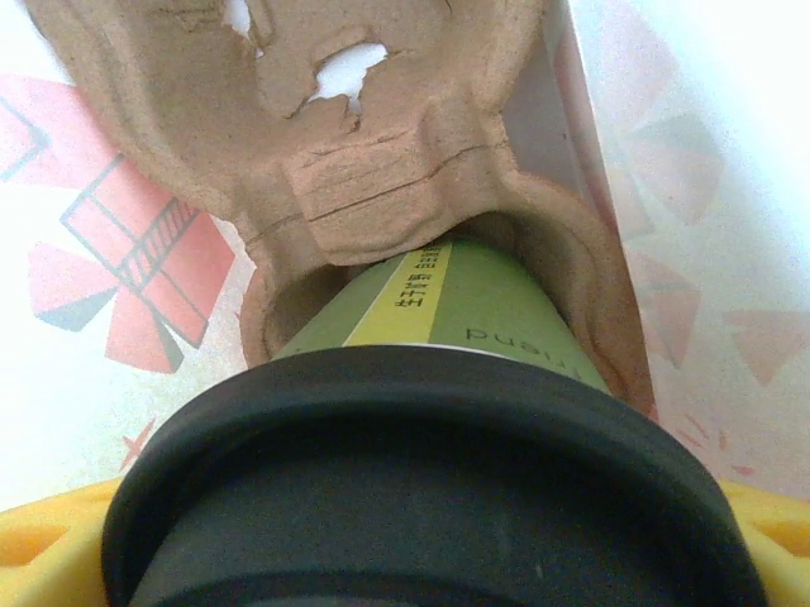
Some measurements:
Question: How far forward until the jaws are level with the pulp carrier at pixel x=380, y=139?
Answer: ~3.0 inches

